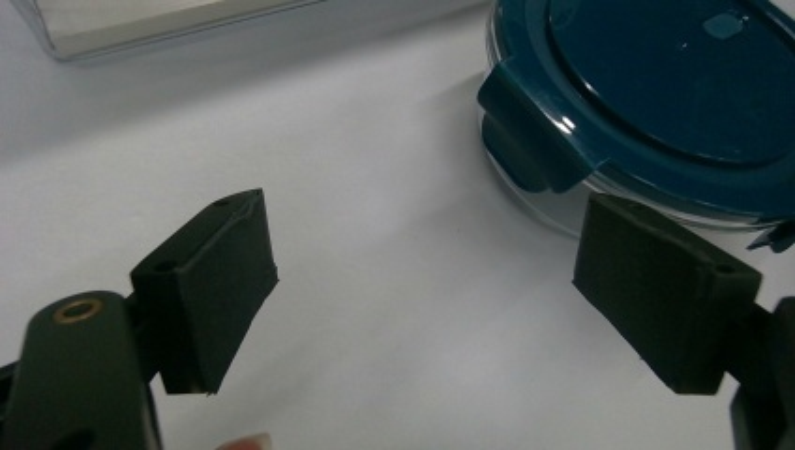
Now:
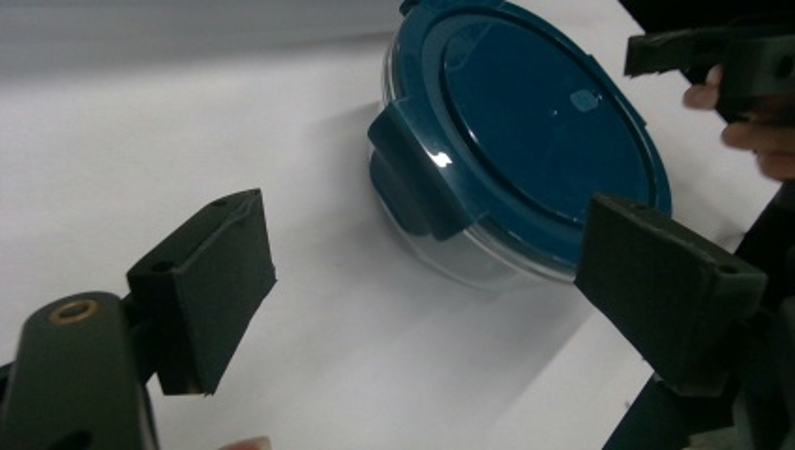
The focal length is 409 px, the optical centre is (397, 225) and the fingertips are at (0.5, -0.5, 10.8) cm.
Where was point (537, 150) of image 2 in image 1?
[664, 90]
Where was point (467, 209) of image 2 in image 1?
[586, 157]
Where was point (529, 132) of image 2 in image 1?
[654, 72]
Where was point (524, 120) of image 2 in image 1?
[646, 61]
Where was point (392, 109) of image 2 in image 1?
[499, 70]
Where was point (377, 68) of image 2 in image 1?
[481, 37]
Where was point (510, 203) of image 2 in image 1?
[637, 148]
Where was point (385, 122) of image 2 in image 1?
[493, 84]
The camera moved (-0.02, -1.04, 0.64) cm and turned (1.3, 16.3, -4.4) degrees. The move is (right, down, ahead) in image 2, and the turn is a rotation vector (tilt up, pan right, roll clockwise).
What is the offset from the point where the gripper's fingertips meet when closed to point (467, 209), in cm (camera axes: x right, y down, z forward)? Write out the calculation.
In image 1: (586, 157)
Lens distortion: small
Without the rotation = (586, 157) rotated by (-1.3, -16.3, 4.4) degrees = (462, 181)
Parallax in y = 181 − 209 = -28 px
Pixels from centre = 181 − 225 = -44 px
Depth = (focal length × move down − pixels from centre × move ahead) / parallax = (409 × (-1.04) − (-44) × 0.64) / (-28) = (-425.36 − (-28.16)) / (-28) = -397.2 / (-28) = 14.2 cm
Right of the camera = (x − centre x) × depth / focal length = (467 − 397) × 14.2 / 409 = 2.4 cm
Down from the camera = (y − centre y) × depth / focal length = (209 − 225) × 14.2 / 409 = -0.6 cm
From the fingertips = (right, down, depth) − fingertips = (2.4, -0.6, 14.2) − (0.5, -0.5, 10.8) = (1.9, -0.1, 3.4) cm
Would the fingertips close on that exact spot? no
